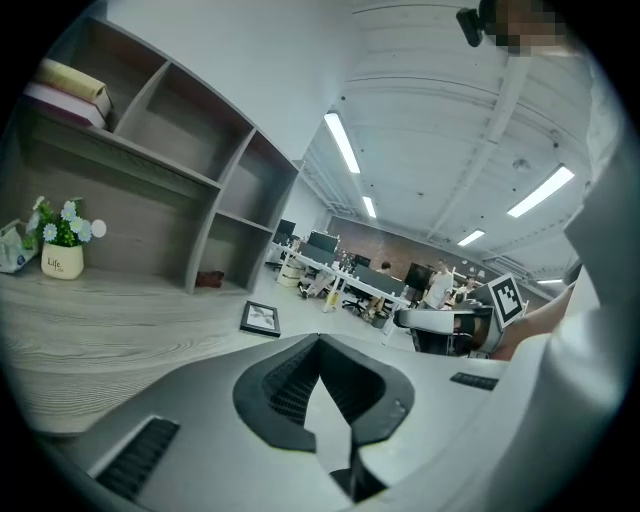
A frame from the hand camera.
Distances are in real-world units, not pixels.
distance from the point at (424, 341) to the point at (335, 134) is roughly 2.31 meters
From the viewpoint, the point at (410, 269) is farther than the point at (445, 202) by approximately 1.96 meters.
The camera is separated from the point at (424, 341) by 0.18 meters.
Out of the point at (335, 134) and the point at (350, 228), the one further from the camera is the point at (350, 228).
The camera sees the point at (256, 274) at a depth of 0.61 meters.
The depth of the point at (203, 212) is 0.40 meters.
